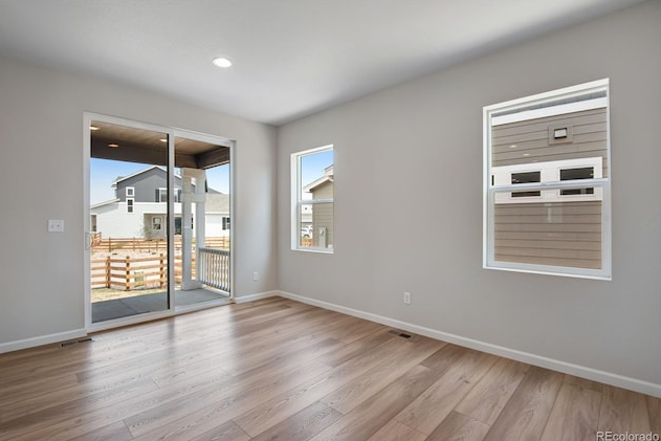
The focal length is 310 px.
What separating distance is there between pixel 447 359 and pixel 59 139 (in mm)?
4234

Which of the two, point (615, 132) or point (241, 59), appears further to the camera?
point (241, 59)

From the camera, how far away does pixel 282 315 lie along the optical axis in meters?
3.92

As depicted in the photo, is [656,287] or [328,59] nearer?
[656,287]

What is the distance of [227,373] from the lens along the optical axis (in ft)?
7.98

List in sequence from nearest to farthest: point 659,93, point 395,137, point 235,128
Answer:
point 659,93 → point 395,137 → point 235,128

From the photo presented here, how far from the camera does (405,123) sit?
340 centimetres

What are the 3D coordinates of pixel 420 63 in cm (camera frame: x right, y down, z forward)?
(86, -151, 299)

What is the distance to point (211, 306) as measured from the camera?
4296 millimetres

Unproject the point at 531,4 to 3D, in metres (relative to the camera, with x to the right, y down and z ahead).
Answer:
(1.40, -1.50, 2.17)

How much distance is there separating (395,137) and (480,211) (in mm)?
1233

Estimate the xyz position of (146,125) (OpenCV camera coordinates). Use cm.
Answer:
(-220, -114, 370)

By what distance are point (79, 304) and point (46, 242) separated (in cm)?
69

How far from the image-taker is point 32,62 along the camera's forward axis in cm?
290

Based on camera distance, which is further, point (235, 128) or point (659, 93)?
point (235, 128)

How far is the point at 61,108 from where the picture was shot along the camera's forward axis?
3.09m

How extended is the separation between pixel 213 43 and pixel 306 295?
130 inches

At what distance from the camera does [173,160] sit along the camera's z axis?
3936mm

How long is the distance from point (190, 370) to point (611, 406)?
9.71ft

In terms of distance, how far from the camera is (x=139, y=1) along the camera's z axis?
6.95ft

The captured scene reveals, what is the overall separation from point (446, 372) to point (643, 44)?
2728 mm

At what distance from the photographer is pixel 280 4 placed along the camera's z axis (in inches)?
85.0

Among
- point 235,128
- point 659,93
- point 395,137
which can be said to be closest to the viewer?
point 659,93
